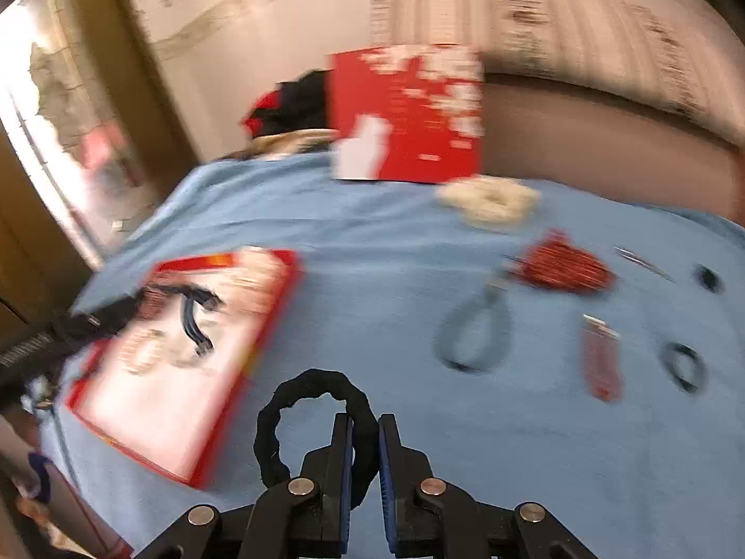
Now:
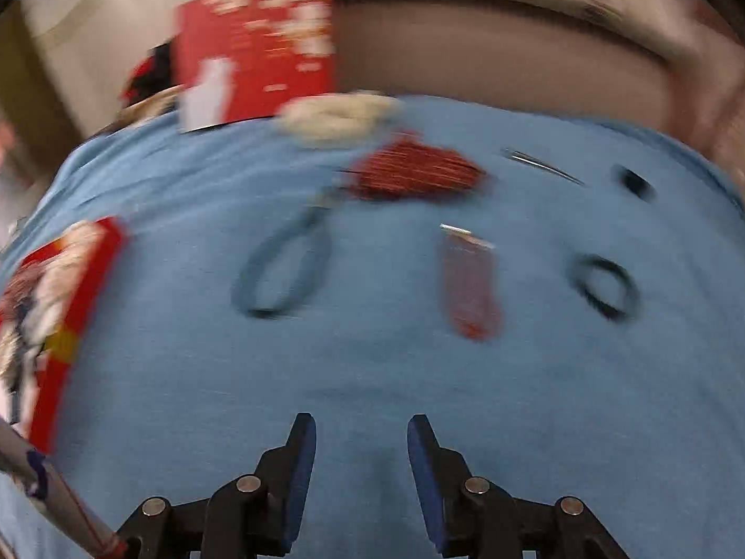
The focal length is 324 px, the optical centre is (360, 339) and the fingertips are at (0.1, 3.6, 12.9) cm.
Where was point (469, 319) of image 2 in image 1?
[602, 386]
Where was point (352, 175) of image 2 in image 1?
[519, 264]
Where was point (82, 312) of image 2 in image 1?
[264, 332]
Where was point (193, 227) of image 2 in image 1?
[377, 279]
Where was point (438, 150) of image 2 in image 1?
[580, 252]
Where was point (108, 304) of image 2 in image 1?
[287, 331]
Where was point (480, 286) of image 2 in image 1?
[609, 363]
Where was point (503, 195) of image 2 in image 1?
[624, 293]
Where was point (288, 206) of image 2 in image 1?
[469, 280]
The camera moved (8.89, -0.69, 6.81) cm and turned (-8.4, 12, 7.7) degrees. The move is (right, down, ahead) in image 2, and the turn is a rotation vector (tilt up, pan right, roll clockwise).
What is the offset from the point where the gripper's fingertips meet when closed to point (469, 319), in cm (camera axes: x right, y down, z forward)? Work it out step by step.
Match in image 1: (602, 386)
Lens distortion: too large to triangulate
Estimated depth ≈ 17.8 cm
Right of the camera ≈ 6.3 cm
Down from the camera ≈ -1.1 cm
From the fingertips = (right, down, depth) - fingertips = (6.3, -1.1, 17.8) - (0.1, 3.6, 12.9) = (6.2, -4.7, 4.9) cm
Between the fingers? no
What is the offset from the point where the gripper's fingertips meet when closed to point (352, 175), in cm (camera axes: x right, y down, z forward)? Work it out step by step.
Match in image 1: (519, 264)
Lens distortion: too large to triangulate
Estimated depth ≈ 22.3 cm
Right of the camera ≈ -0.6 cm
Down from the camera ≈ -12.4 cm
From the fingertips = (right, down, depth) - fingertips = (-0.6, -12.4, 22.3) - (0.1, 3.6, 12.9) = (-0.7, -16.0, 9.4) cm
Between the fingers? no
